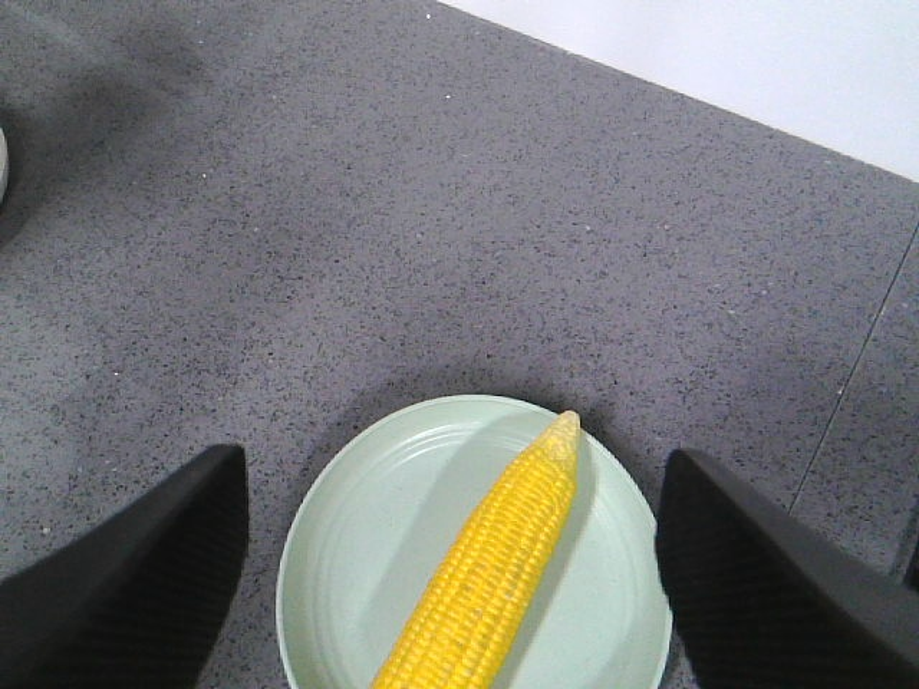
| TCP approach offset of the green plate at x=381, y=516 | 22.6 centimeters. |
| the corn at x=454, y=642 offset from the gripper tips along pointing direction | 14.5 centimeters. |
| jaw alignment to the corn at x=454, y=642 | Left: 0.2 centimeters, down: 17.6 centimeters. |
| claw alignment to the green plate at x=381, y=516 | Left: 4.2 centimeters, down: 16.8 centimeters. |
